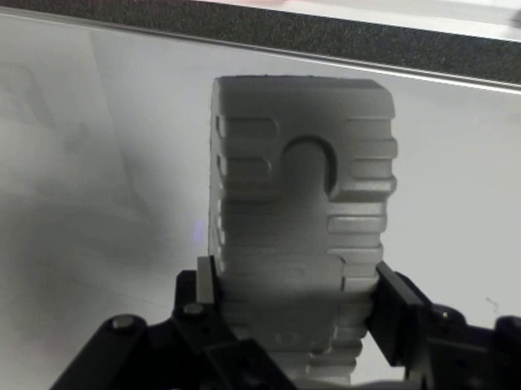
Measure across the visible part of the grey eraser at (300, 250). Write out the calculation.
Physical size ≈ 10.6 cm
Edge pixels: (297, 378), (306, 76)
Apparent size = √((306 - 297)² + (378 - 76)²) = 302 px
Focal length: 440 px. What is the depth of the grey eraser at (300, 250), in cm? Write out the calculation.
Distance from the camera = focal length × physical size / apparent size = 440 × 10.6 / 302 = 15.4 cm
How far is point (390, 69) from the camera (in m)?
0.711
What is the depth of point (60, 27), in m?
0.781
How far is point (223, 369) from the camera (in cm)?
9.3
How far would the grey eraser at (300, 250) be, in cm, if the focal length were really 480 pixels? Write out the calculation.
Distance from the camera = focal length × physical size / apparent size = 480 × 10.6 / 302 = 16.8 cm
